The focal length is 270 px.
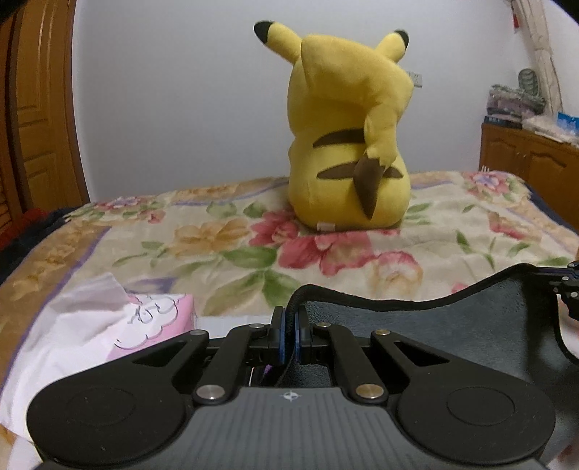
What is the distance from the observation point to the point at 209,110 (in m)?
1.21

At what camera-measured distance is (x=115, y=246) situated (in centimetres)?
41.9

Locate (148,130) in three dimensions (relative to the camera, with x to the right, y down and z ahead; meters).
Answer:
(-0.789, -0.656, 1.213)

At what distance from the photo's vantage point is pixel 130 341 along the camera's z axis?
0.475 feet

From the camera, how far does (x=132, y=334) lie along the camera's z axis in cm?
15.0

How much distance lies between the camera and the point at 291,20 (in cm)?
100.9

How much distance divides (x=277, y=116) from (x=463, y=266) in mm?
1213

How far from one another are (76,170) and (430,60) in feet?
7.15

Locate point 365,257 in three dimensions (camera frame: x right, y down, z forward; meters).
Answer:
(0.107, 0.011, 0.385)

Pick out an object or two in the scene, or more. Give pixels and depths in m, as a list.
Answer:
- gray towel (452, 325): 0.208 m
- flowery bed (217, 235): 0.474 m
- yellow plush toy (347, 144): 0.407 m

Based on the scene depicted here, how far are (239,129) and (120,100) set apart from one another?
2.413 ft

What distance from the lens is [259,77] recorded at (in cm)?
115.6

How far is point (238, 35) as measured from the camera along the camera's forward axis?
102.5cm

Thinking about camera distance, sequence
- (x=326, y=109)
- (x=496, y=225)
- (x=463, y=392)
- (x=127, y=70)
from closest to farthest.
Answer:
(x=463, y=392) < (x=326, y=109) < (x=496, y=225) < (x=127, y=70)

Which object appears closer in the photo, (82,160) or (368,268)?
(368,268)

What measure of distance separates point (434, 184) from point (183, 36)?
1380 millimetres

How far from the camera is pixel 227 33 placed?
1.01 meters

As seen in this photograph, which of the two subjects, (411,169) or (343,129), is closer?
(343,129)
